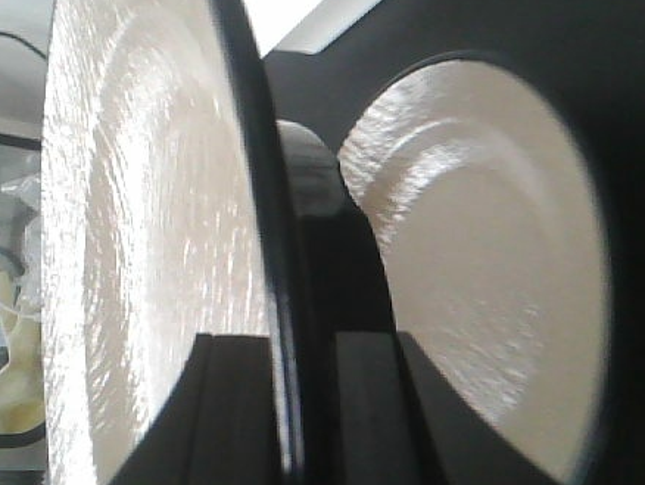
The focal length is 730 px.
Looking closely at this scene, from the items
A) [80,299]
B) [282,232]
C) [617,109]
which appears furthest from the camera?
[617,109]

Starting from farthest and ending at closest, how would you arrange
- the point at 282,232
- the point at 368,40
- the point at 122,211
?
the point at 368,40 → the point at 122,211 → the point at 282,232

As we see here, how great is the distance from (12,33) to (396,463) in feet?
3.595

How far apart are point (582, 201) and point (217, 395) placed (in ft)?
0.728

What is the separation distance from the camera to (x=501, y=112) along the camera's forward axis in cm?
31.8

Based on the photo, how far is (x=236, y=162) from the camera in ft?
0.538

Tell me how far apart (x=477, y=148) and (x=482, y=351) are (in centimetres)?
9.1

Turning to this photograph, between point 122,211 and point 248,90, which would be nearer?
point 248,90

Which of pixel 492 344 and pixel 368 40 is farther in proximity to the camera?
pixel 368 40

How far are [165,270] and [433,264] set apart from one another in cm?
17.6

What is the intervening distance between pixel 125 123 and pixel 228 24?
0.111 meters

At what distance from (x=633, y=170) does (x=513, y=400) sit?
0.347ft

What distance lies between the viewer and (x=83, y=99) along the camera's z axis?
0.763ft

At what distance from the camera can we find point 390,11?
490 millimetres

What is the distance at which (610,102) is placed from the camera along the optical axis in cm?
31.7

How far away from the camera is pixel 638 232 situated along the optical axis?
0.296m

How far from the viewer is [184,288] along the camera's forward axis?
0.663 ft

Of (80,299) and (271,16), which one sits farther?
(271,16)

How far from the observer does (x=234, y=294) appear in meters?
0.171

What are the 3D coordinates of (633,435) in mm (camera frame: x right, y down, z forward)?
(117, 72, 286)

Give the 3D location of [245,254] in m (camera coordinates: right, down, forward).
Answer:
(-0.018, 0.003, 0.166)

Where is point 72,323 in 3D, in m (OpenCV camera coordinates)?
(-0.089, 0.029, 0.260)

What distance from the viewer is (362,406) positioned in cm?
9.1
